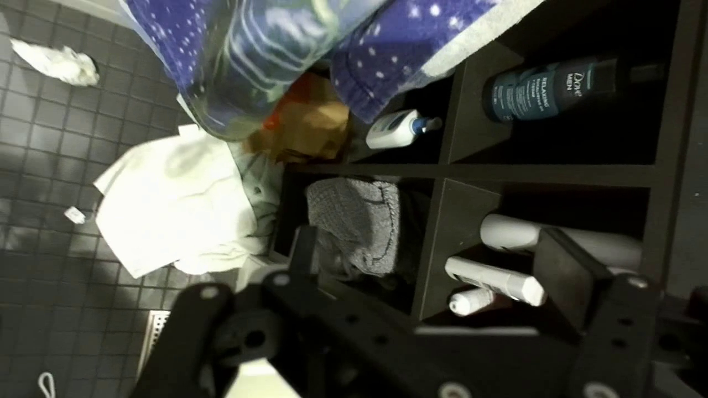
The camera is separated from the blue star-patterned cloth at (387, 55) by 24.5 centimeters.
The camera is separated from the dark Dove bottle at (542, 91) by 49.6 centimeters.
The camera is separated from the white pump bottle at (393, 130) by 72.0 centimeters.
